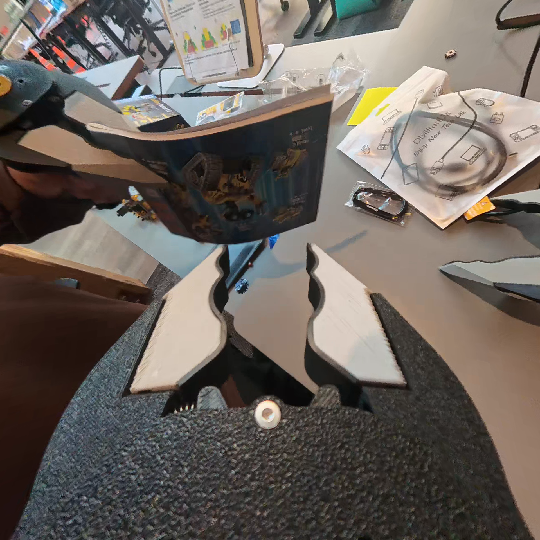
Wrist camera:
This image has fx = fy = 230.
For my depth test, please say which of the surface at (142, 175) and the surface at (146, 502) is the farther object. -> the surface at (142, 175)
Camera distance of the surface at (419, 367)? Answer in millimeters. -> 66 millimetres
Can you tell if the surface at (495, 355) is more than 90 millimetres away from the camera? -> yes
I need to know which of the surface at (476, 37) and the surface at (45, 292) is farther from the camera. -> the surface at (476, 37)
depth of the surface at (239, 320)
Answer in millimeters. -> 373 millimetres
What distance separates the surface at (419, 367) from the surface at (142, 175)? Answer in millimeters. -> 205 millimetres
